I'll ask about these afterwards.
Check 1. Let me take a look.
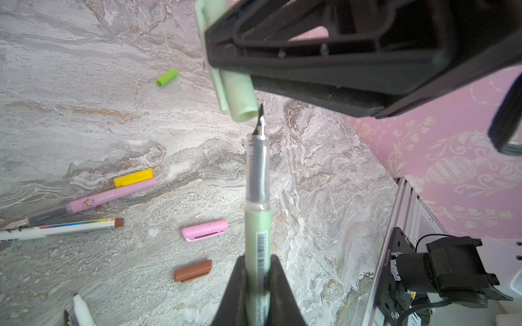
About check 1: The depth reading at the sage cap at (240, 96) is 3 inches.
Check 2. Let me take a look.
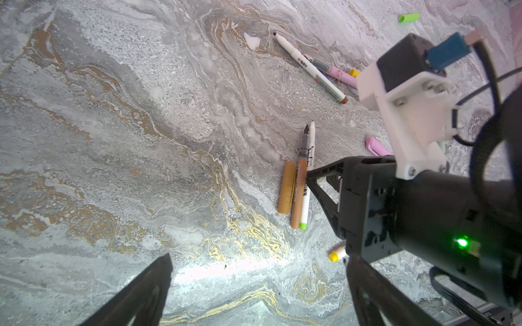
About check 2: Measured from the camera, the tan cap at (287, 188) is 9 inches away.
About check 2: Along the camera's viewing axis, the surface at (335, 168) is 7 inches out.
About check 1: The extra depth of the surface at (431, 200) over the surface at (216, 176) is 11 inches.
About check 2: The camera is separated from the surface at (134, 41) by 7 inches.
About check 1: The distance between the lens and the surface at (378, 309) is 13 inches.
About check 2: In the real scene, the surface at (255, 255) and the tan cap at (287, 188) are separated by 3 inches, point to point.
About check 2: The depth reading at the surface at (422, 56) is 5 inches.
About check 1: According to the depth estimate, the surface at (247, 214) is 3 inches from the camera.
